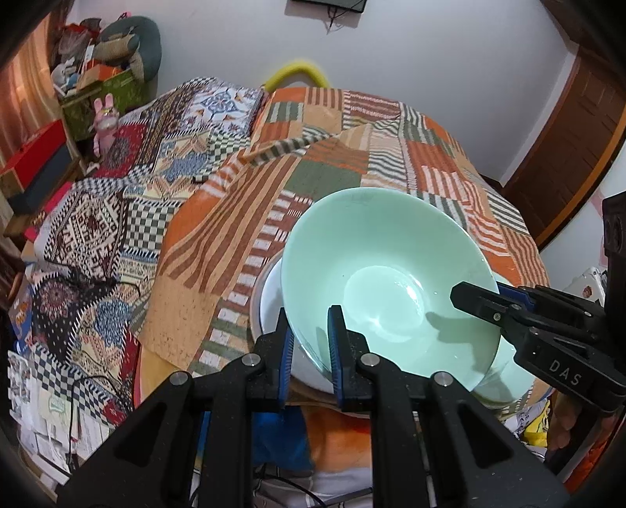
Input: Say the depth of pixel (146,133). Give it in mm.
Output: 516 mm
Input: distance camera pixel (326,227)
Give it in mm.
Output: 150 mm
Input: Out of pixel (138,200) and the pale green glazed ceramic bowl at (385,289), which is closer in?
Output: the pale green glazed ceramic bowl at (385,289)
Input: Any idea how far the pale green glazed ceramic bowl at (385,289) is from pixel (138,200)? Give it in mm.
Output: 490 mm
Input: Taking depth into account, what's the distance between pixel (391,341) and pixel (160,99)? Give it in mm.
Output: 891 mm
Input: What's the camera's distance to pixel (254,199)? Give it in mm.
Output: 327 mm
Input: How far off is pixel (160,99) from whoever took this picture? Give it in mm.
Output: 550 mm
